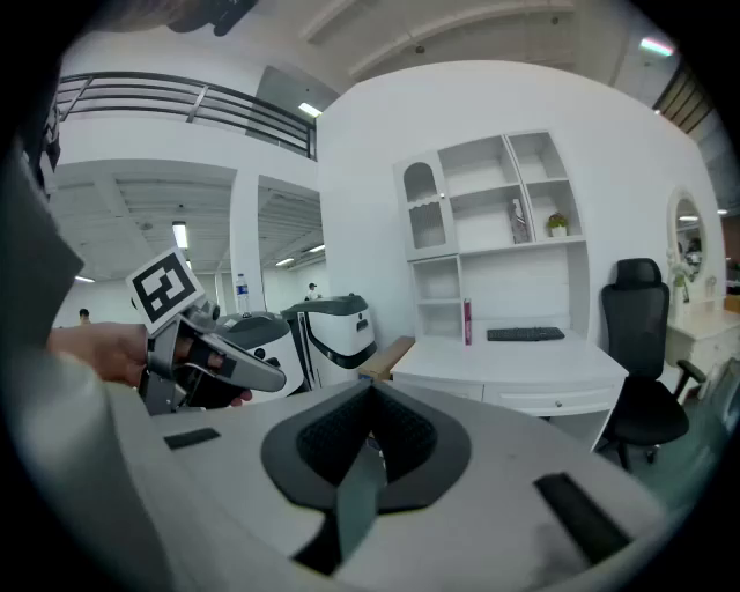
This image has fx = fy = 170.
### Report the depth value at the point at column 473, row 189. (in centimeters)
99.6

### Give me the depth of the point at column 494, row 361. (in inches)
26.1

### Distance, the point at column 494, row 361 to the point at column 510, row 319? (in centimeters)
48.8

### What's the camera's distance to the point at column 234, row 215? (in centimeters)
126.0

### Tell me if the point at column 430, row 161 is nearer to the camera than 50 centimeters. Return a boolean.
false

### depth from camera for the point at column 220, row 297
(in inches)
186.8

